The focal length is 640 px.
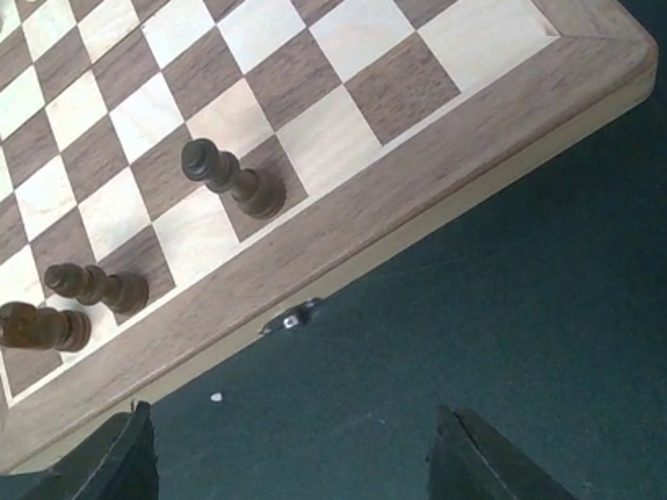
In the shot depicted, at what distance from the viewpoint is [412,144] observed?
212 mm

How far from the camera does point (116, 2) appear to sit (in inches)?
11.08

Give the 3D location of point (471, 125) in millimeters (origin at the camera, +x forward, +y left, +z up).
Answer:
(206, -43, 40)

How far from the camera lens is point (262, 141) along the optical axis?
235mm

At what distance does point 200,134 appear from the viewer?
0.808 feet

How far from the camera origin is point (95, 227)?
0.258 m

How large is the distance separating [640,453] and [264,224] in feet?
0.442

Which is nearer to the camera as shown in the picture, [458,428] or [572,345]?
[458,428]

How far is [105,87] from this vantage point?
273 mm

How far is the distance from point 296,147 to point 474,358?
0.094m

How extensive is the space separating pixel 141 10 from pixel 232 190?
12.2 cm

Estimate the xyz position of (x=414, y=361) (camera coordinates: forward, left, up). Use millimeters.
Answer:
(222, -27, -38)

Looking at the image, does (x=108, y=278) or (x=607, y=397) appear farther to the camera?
(x=108, y=278)

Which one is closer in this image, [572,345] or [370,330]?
[572,345]

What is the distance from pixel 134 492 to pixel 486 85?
6.57 inches

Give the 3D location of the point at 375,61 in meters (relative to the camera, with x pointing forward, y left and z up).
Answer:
(0.223, -0.014, 0.066)

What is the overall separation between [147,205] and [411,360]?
11.8 centimetres

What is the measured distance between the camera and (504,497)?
0.068 meters

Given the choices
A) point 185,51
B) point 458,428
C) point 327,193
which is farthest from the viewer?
point 185,51

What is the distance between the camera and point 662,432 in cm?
19.1

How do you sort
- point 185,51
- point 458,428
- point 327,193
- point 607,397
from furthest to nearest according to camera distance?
point 185,51, point 327,193, point 607,397, point 458,428

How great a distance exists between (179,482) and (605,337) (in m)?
0.162

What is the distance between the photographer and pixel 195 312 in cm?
23.1
